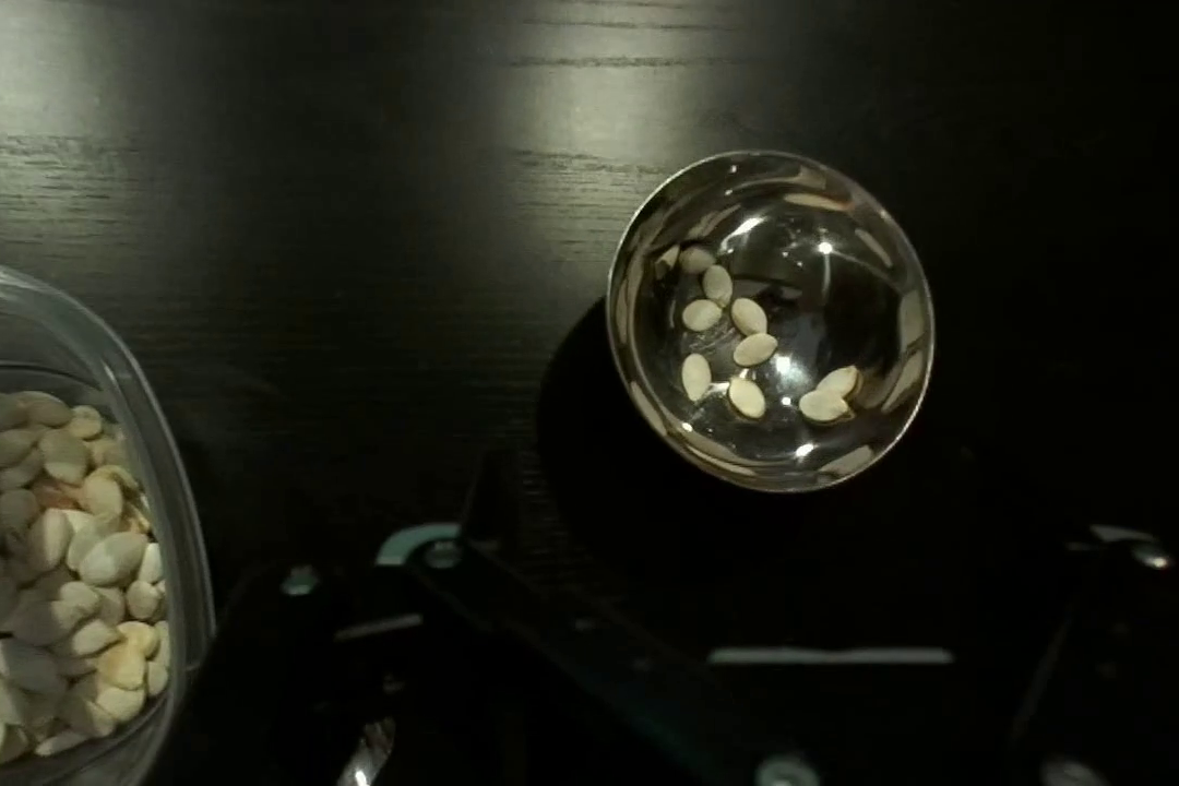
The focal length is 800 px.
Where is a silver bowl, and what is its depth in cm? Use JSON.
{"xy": [806, 241], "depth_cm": 31.2}
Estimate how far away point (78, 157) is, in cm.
29.9
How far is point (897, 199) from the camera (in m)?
0.362
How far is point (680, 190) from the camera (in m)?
0.289
